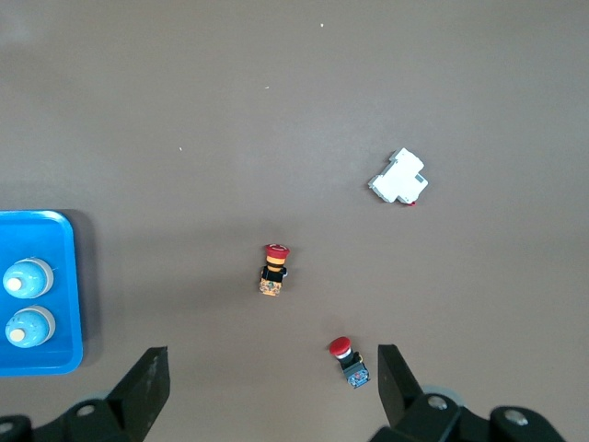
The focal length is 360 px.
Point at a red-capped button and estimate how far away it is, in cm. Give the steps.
Location: (340, 345)
Edge pixels: (332, 354), (348, 338)
Span in pixels = sqrt((348 - 332)^2 + (354 - 338)^2) = 23 px
Real span: about 3.8 cm
Depth = focal length * real span / span in pixels = 360 * 3.8 / 23 = 59.5 cm
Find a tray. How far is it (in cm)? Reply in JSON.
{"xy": [40, 234], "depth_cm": 56.8}
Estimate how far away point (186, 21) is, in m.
0.542
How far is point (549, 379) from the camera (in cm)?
62.2
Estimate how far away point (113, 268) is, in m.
0.580
